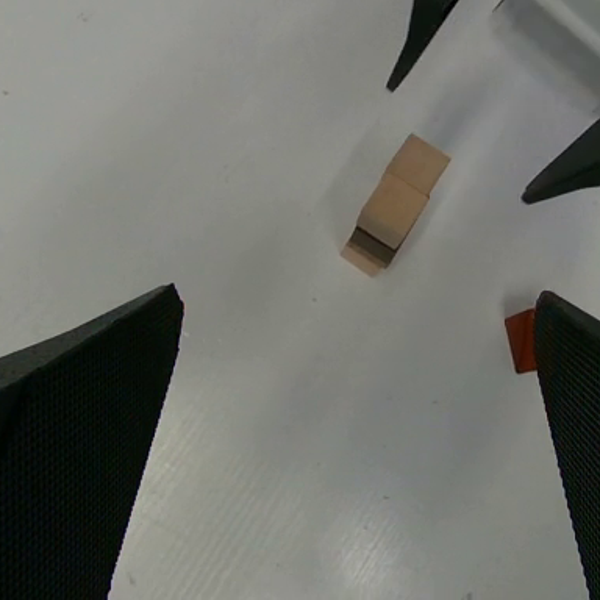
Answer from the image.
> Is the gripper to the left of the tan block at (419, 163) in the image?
Yes.
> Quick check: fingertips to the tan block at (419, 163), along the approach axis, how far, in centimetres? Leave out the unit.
18.7
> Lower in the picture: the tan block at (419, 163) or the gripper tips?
The gripper tips.
